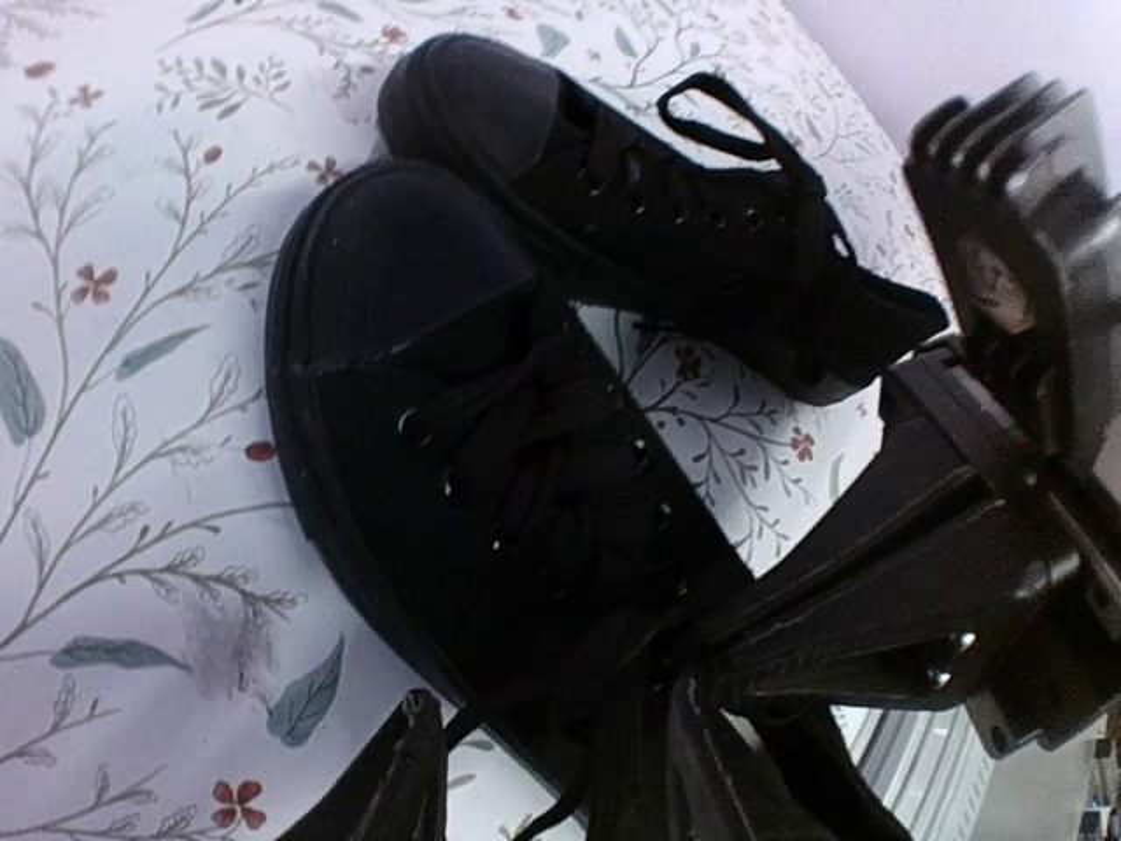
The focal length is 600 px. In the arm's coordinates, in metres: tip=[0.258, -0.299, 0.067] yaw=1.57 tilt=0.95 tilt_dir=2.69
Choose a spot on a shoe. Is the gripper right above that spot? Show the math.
Shoe: at (738, 258)
Spot straight below the gripper: (474, 697)
Offset right in the image ≈ 0.084 m
Offset up in the image ≈ 0.136 m
Image right, in the arm's axes = (cos(yaw), sin(yaw)) = (cos(1.57), sin(1.57)) = (0.001, 1.000)
Image up, in the arm's axes = (-sin(yaw), cos(yaw)) = (-1.000, 0.001)
Move = offset right × image right + offset up × image up = 0.084 × (0.001, 1.000) + 0.136 × (-1.000, 0.001) = (-0.136, 0.084) m
Goal = tip + move = (0.258, -0.299) + (-0.136, 0.084) = (0.122, -0.215) m
Length of the move = √((-0.136)² + 0.084²) = 0.160 m
Lined up (within 0.02 m)? 0.160 ≥ 0.02, so no
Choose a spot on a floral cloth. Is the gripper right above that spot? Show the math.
Floral cloth: at (193, 678)
Spot straight below the gripper: (474, 697)
Offset right in the image ≈ -0.062 m
Offset up in the image ≈ -0.003 m
Image right, in the arm's axes = (cos(yaw), sin(yaw)) = (cos(1.57), sin(1.57)) = (0.001, 1.000)
Image up, in the arm's axes = (-sin(yaw), cos(yaw)) = (-1.000, 0.001)
Move = offset right × image right + offset up × image up = -0.062 × (0.001, 1.000) + (-0.003) × (-1.000, 0.001) = (0.003, -0.062) m
Goal = tip + move = (0.258, -0.299) + (0.003, -0.062) = (0.261, -0.361) m
Length of the move = √(0.003² + (-0.062)²) = 0.062 m
Lined up (within 0.02 m)? 0.062 ≥ 0.02, so no
